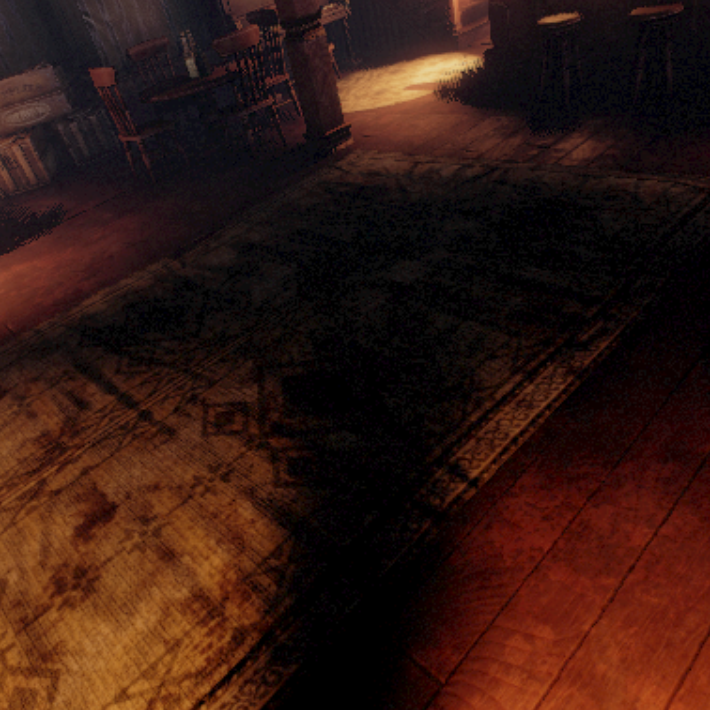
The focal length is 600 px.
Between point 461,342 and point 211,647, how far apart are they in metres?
1.79

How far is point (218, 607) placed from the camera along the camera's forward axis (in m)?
2.08

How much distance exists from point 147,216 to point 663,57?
4.77m

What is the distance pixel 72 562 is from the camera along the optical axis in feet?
7.84

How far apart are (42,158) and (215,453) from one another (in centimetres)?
667

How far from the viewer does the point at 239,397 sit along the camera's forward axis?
3.05m

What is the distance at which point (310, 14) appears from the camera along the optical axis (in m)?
5.56

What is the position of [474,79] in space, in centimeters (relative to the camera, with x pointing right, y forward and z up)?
(140, 728, 325)

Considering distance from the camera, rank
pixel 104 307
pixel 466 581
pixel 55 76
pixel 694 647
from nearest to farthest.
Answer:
pixel 694 647 → pixel 466 581 → pixel 104 307 → pixel 55 76

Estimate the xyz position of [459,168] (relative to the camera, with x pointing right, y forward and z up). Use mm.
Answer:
(838, 4962, 1511)

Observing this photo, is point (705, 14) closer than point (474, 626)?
No

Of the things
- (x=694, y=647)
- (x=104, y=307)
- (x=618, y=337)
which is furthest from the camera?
(x=104, y=307)

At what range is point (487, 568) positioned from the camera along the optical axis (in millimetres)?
2038

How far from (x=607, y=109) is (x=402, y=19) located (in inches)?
195

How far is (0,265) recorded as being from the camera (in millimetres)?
5640

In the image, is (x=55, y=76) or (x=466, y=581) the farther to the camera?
(x=55, y=76)

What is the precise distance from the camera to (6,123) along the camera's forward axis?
7.66 meters

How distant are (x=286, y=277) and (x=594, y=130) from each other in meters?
2.97

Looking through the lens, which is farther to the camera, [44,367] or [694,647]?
[44,367]

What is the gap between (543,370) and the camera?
2.74 metres

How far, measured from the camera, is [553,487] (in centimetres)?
225

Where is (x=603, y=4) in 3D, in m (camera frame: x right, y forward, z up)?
(2.31, 5.78, 3.25)

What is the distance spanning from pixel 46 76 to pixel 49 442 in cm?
637
